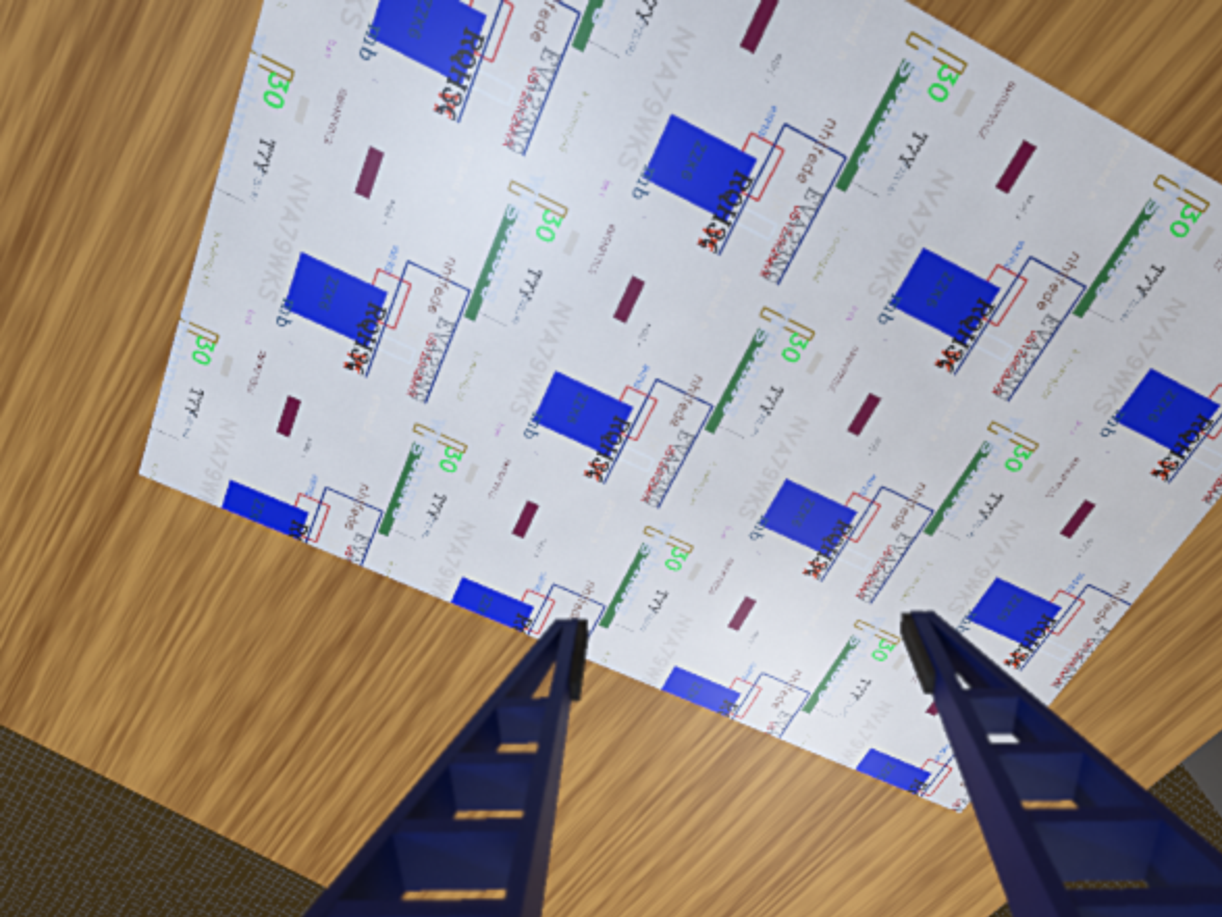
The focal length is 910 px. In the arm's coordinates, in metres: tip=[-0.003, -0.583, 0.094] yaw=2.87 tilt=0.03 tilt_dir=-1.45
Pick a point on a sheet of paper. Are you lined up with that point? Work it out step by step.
Sheet of paper: at (726, 342)
Spot straight below the gripper: (719, 404)
Offset right in the image ≈ 0.002 m
Offset up in the image ≈ 0.018 m
Image right, in the arm's axes = (cos(yaw), sin(yaw)) = (cos(2.87), sin(2.87)) = (-0.963, 0.268)
Image up, in the arm's axes = (-sin(yaw), cos(yaw)) = (-0.268, -0.963)
Move = offset right × image right + offset up × image up = 0.002 × (-0.963, 0.268) + 0.018 × (-0.268, -0.963) = (-0.007, -0.017) m
New position = tip + move = (-0.003, -0.583) + (-0.007, -0.017) = (-0.010, -0.600) m
Length of the move = √((-0.007)² + (-0.017)²) = 0.018 m
Lined up (within 0.02 m)? 0.018 < 0.02, so yes
